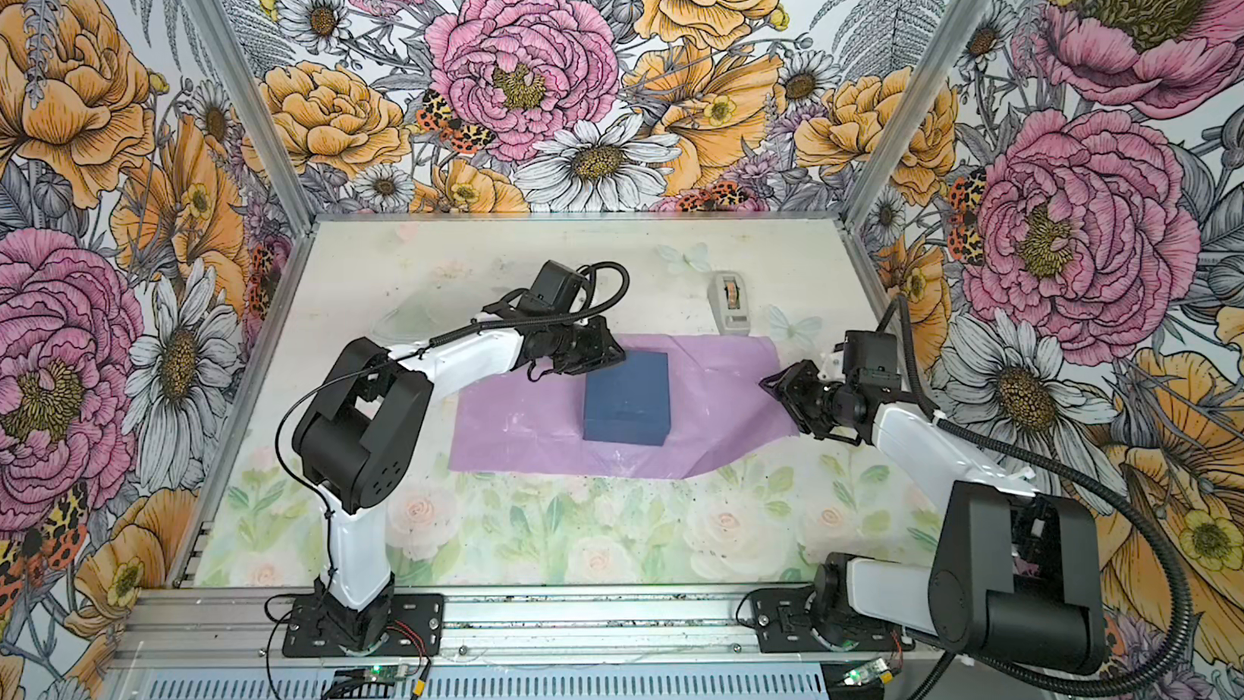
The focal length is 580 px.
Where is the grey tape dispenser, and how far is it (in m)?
(727, 288), 1.061 m
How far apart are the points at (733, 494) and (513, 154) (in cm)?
73.8
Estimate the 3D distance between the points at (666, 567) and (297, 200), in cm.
98.9
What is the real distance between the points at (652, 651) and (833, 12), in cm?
100.0
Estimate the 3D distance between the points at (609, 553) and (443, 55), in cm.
84.5
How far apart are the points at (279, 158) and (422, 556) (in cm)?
78.3
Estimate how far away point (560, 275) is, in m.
0.752
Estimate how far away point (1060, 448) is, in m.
0.773
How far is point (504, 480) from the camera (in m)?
0.878
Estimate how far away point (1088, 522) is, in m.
0.435
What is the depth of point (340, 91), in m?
1.058
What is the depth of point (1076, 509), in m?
0.441
